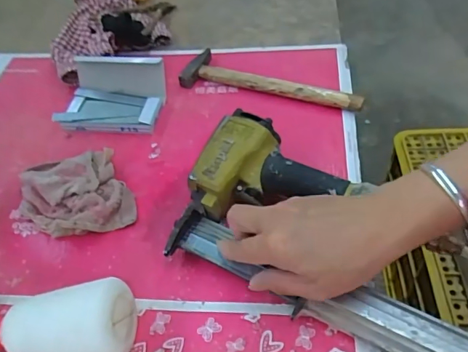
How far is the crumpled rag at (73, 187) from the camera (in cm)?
49.7
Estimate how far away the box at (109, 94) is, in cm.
58.9
